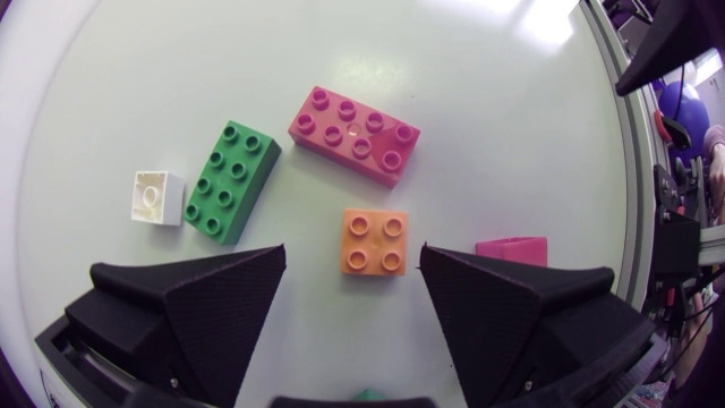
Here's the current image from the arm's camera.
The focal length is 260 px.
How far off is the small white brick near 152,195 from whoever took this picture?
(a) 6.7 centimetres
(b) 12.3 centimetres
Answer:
(b)
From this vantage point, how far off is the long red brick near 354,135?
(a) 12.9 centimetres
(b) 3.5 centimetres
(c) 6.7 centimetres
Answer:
(a)
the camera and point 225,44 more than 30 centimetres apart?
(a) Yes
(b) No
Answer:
(b)
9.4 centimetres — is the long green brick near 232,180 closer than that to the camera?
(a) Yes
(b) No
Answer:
(b)
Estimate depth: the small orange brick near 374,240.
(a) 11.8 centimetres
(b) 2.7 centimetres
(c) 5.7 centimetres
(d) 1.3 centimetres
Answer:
(a)
